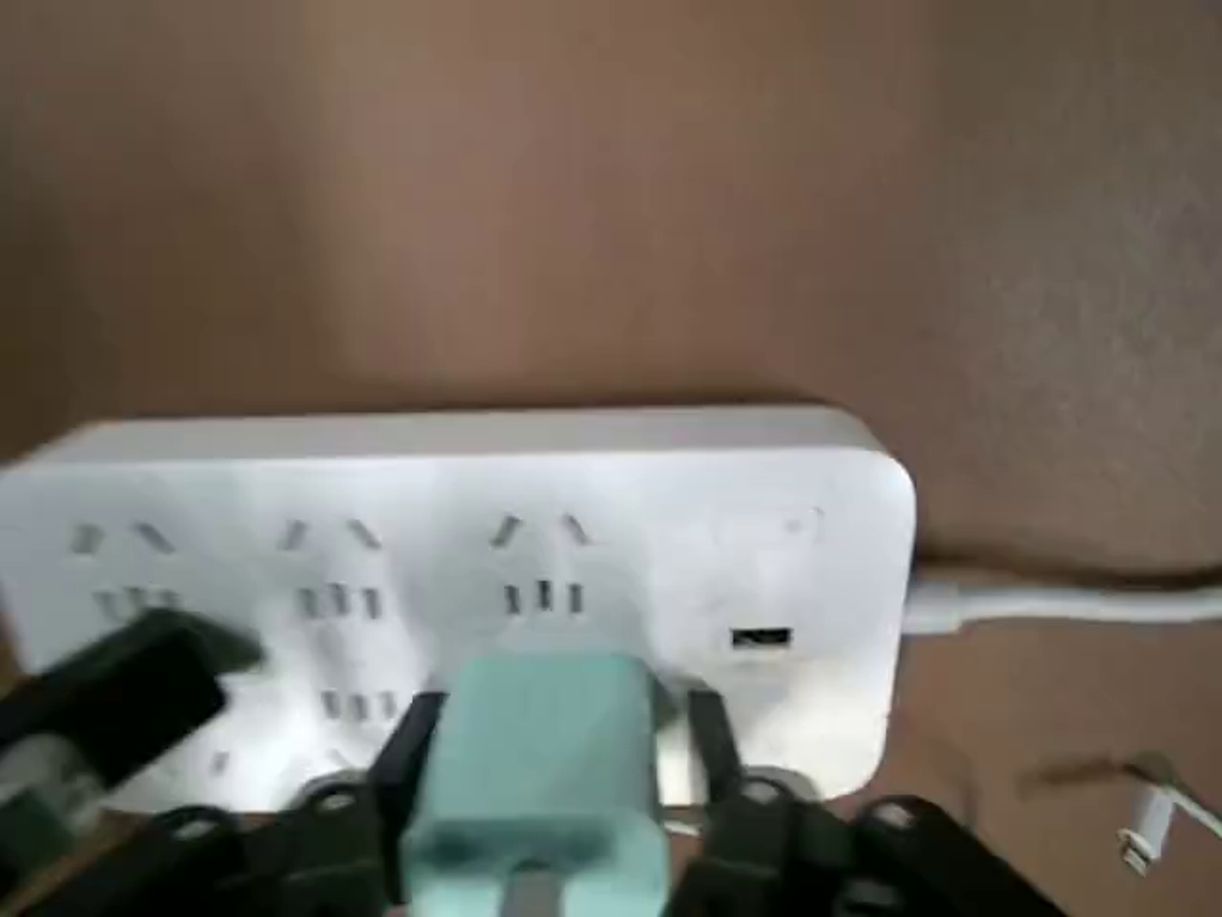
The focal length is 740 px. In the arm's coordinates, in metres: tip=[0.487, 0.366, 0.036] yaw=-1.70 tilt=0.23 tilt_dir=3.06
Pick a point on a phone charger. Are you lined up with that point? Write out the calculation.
Phone charger: at (543, 772)
Spot straight below the gripper: (573, 720)
Offset right in the image ~ -0.003 m
Offset up in the image ~ 0.018 m, after correcting for the viewing angle (in raw pixels, the point is below the landing spot)
Image right, in the arm's axes = (cos(yaw), sin(yaw)) = (cos(-1.70), sin(-1.70)) = (-0.129, -0.992)
Image up, in the arm's axes = (-sin(yaw), cos(yaw)) = (0.992, -0.129)
Move = offset right * image right + offset up * image up = -0.003 * (-0.129, -0.992) + 0.018 * (0.992, -0.129) = (0.018, 0.001) m
New position = tip + move = (0.487, 0.366) + (0.018, 0.001) = (0.505, 0.367) m
Distance to move = sqrt(0.018**2 + 0.001**2) = 0.018 m
Lined up (within 0.02 m)? 0.018 < 0.02, so yes
